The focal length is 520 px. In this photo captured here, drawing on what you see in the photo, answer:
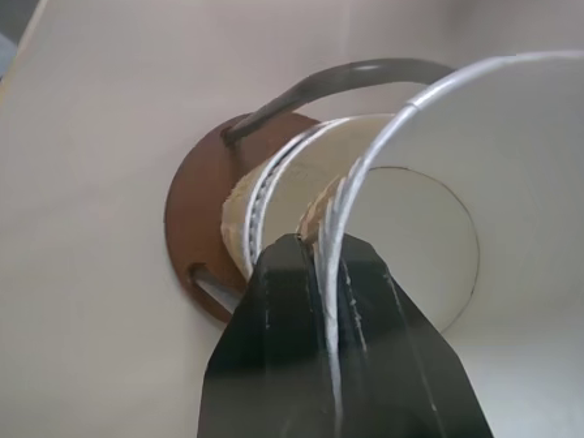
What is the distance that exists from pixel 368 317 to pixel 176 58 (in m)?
0.208

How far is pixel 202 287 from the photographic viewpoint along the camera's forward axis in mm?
237

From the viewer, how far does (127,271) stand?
0.761ft

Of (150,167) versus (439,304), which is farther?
(150,167)

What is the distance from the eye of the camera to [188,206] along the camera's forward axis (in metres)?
0.235

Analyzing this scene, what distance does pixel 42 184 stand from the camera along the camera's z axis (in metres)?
0.221

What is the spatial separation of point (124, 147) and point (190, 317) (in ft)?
0.278

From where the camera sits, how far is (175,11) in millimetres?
243

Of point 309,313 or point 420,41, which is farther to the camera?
point 420,41

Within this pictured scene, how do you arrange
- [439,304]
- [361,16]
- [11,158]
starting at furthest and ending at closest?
[361,16] > [11,158] > [439,304]

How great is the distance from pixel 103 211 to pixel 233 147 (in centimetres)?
6.7

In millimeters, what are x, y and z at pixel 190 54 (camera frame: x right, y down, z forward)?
(-49, -80, 244)

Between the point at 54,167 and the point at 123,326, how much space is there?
7.8 centimetres

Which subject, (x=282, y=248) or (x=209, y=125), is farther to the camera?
(x=209, y=125)

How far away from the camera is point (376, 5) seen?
0.278 meters

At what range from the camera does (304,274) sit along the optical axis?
7.4 centimetres

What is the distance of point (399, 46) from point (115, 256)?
0.607 ft

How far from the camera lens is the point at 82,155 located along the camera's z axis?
0.744 feet

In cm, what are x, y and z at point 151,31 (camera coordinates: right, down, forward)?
(-6.7, -8.9, 23.9)

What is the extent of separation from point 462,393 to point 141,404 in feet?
0.669

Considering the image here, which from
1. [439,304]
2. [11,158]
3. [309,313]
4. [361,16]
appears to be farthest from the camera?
[361,16]

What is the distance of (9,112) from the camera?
0.714 ft

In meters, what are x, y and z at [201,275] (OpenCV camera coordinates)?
(-0.042, 0.026, 0.237)
